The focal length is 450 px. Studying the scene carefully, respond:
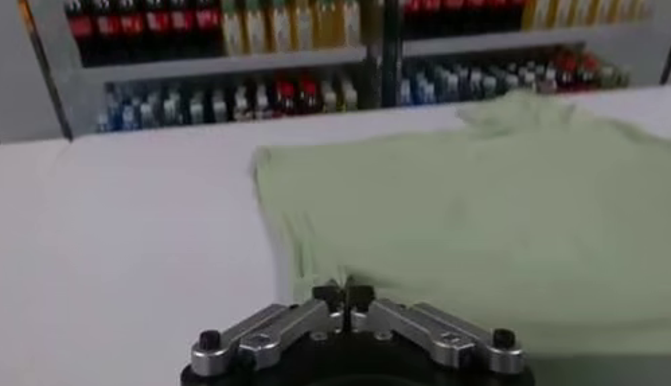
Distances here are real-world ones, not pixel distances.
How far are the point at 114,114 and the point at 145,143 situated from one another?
87.5 centimetres

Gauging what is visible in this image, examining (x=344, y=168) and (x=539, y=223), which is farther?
(x=344, y=168)

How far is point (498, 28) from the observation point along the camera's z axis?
1.450m

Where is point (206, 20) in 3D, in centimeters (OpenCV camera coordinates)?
(-37.6, -50.0, 126.1)

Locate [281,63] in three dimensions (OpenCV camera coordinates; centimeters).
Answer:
(-16.5, -39.4, 134.0)

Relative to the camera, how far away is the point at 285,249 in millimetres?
449

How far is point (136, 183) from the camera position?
55.5 cm

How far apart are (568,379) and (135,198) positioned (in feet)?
1.559

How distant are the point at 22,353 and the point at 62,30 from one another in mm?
1207

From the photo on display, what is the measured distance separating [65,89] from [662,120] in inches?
55.92

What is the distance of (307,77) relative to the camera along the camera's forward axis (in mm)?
1512

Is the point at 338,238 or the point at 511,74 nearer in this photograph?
the point at 338,238

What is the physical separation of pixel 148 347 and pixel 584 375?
0.328 m

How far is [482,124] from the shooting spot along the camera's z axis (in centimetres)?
68.9

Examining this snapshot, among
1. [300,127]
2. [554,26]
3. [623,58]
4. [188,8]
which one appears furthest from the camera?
[623,58]

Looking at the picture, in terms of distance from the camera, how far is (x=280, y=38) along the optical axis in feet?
4.355

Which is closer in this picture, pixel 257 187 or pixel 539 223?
pixel 539 223

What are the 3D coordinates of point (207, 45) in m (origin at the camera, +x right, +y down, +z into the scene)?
(-0.386, -0.446, 1.311)

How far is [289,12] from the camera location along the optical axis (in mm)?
1311

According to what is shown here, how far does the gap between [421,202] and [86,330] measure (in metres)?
0.359

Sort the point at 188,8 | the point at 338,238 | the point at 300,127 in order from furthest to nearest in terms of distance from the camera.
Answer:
the point at 188,8 > the point at 300,127 > the point at 338,238

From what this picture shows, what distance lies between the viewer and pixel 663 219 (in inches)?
19.14

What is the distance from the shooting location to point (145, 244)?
45.5cm
